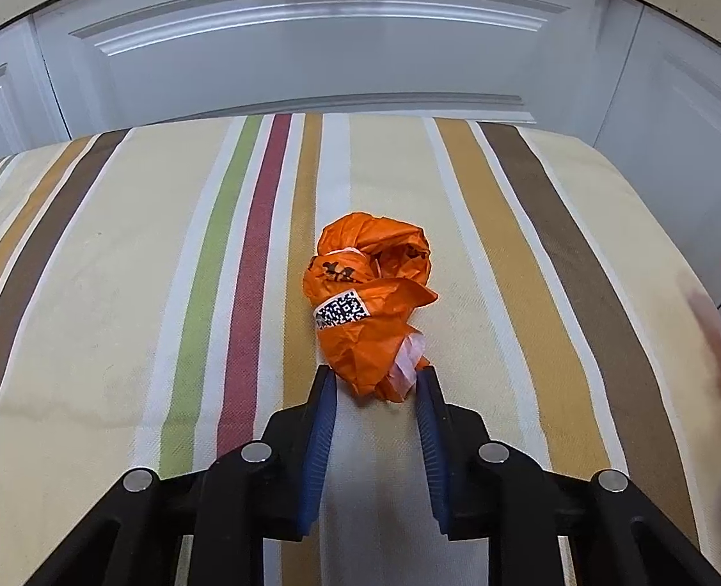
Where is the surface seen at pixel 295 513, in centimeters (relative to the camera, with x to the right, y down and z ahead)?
(-1.2, 4.0, 6.4)

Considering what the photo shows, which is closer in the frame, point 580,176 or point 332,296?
point 332,296

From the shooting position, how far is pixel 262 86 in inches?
17.32

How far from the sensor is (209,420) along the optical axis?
12.1cm

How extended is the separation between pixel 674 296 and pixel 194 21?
0.520 meters

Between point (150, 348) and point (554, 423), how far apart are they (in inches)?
5.98

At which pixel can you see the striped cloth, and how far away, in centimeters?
(55, 316), 14.2 centimeters

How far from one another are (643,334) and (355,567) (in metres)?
0.151

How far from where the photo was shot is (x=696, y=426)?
115mm

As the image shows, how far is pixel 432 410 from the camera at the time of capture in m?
0.096

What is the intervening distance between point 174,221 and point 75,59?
0.401m

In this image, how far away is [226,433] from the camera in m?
0.118

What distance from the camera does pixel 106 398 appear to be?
0.122 meters

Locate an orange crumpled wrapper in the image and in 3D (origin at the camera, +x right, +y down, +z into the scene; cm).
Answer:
(369,304), at (0.2, 0.3, 10.8)

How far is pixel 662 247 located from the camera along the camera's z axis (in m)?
0.182

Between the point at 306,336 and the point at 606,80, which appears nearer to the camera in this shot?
the point at 306,336

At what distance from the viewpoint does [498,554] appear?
0.165ft

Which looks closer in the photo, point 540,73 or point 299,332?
point 299,332

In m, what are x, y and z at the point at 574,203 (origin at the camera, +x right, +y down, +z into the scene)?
(0.122, -0.051, 0.198)
